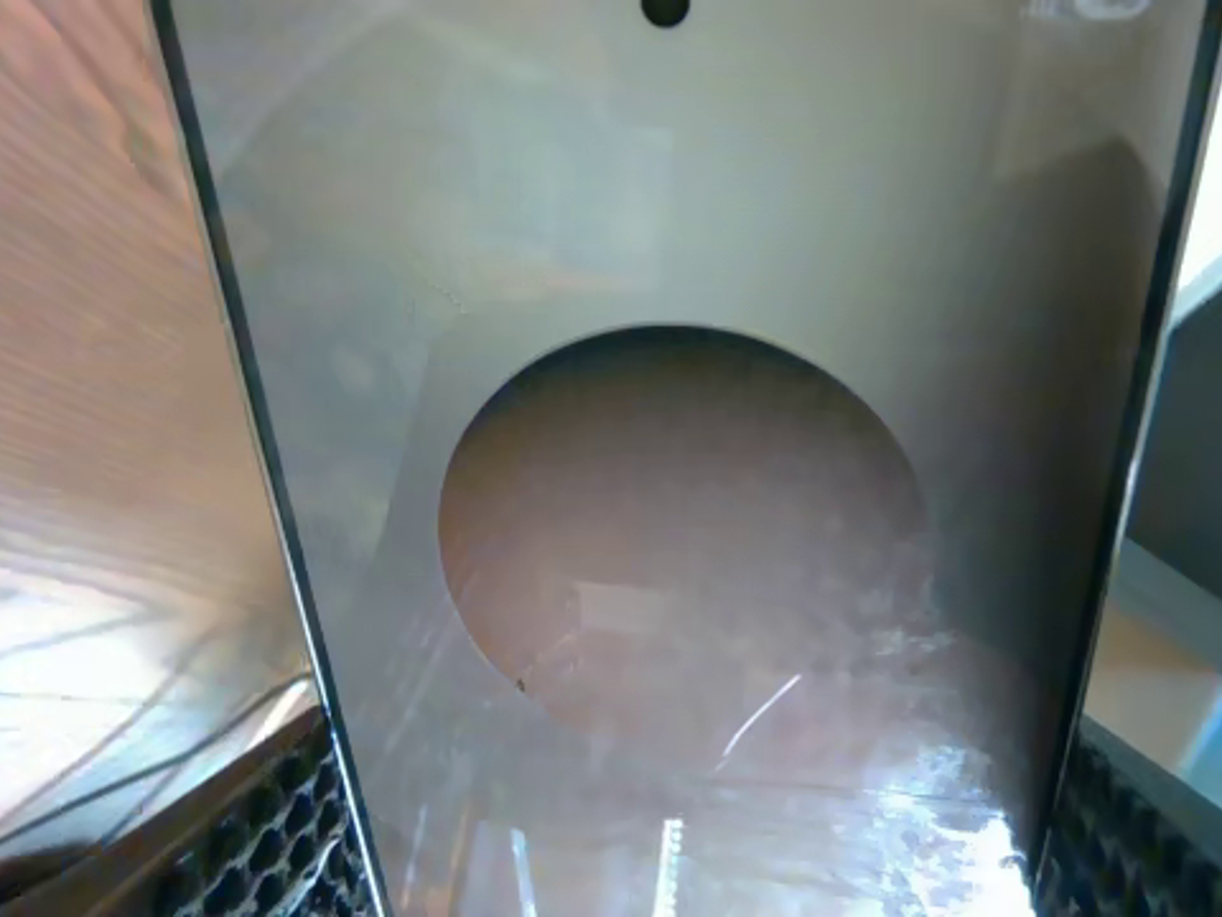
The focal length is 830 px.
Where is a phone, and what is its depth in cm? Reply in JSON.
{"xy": [698, 268], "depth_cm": 7.0}
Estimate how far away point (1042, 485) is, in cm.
7.6
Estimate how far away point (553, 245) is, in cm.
7.0
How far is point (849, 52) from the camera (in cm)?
6.3
